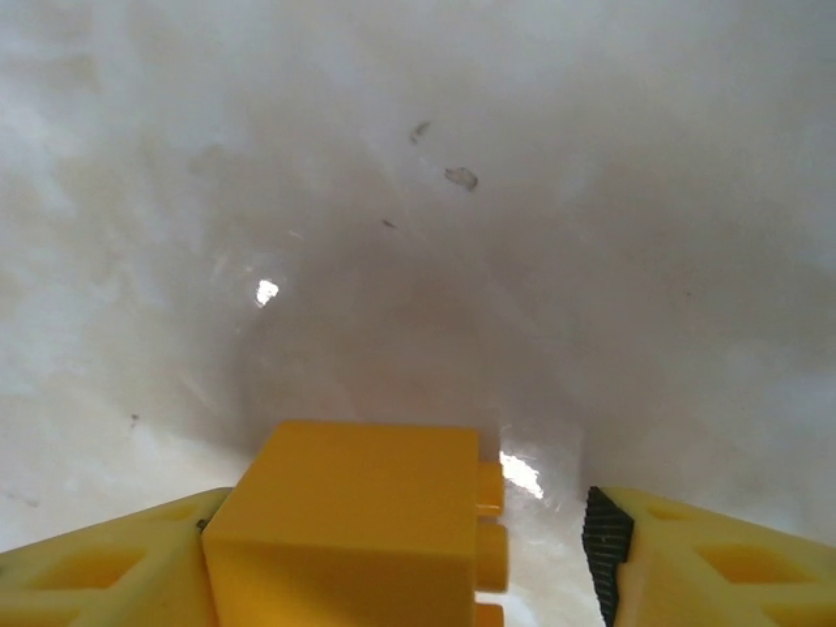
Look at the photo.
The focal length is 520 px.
How far does the orange lego at (x=353, y=528) sit from the gripper fingertips (centimetres)? Answer in JSON. Answer: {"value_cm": 2.4}
